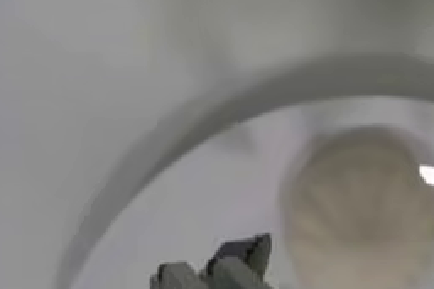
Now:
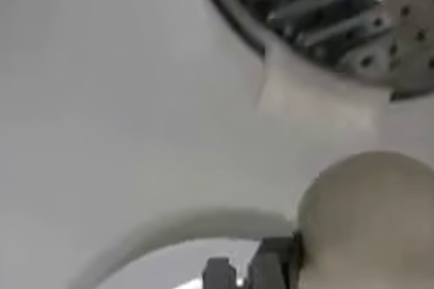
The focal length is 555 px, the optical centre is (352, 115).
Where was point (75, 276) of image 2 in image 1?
[72, 225]
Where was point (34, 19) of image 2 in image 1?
out of view
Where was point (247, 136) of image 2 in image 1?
out of view
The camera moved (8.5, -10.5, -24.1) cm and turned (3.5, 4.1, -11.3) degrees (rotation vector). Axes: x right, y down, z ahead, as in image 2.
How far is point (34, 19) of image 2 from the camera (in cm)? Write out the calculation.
Same point in image 1: out of view, so can't triangulate
Estimated depth ≈ 50.6 cm
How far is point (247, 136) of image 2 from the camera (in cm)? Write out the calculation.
Same point in image 1: out of view, so can't triangulate
Estimated depth ≈ 54.0 cm
